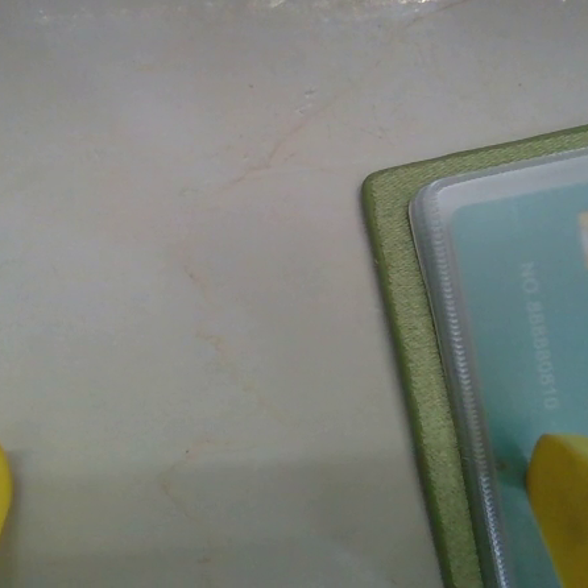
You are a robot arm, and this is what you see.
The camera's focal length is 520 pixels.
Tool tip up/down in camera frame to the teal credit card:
up
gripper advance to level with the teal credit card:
1.5 cm
